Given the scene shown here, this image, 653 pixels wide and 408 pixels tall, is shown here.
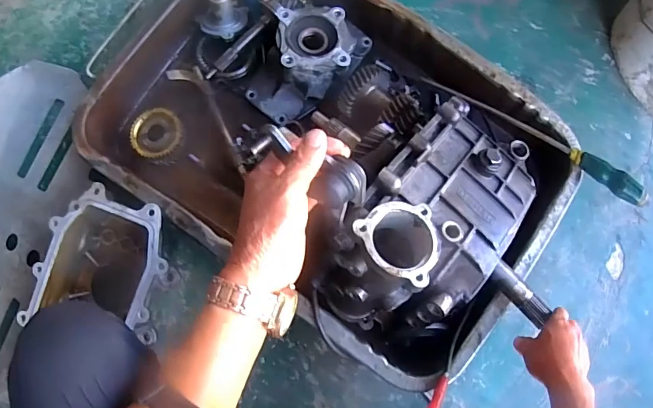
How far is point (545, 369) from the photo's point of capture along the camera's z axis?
1.466 ft

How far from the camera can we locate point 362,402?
2.131 ft

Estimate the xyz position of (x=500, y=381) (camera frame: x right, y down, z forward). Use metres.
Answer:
(0.273, 0.252, 0.658)

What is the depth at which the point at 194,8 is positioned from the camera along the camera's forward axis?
27.96 inches

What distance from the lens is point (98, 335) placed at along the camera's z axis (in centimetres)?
30.4

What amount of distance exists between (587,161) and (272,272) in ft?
1.591

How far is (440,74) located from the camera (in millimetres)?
685

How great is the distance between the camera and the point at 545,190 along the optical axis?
64.4cm

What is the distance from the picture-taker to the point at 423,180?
0.509 metres

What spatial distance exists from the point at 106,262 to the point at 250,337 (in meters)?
0.417

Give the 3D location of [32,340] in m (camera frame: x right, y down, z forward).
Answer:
(-0.213, 0.092, 0.289)

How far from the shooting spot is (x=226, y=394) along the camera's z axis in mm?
314

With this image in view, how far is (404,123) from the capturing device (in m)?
0.629

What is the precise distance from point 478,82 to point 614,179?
229 millimetres

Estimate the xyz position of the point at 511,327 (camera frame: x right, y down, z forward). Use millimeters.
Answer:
(291, 174, 682)
